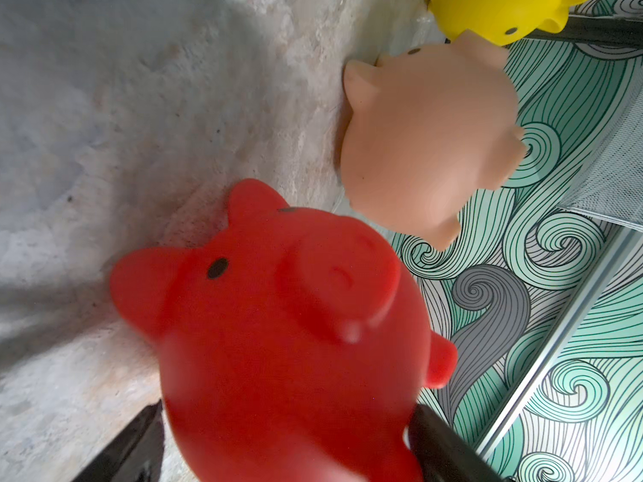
<question>What is the distance between the camera and the peach pig near (422,137)? A rough figure will do. Tell me briefly.</question>
<answer>Estimated at 18 cm.</answer>
<question>What's the camera depth reading for the yellow pig near (499,12)? A rough figure will do. Tell me briefly.</question>
<answer>The yellow pig near (499,12) sits about 24 cm away.</answer>
<question>How far does the red pig near (290,345) lie from the point of view of this shot? A rough figure will do. Tell me briefly.</question>
<answer>About 7 cm.</answer>
<question>I need to know: is the spot at (285,78) nearer the camera than the spot at (317,361) is? (yes/no)</question>
<answer>no</answer>
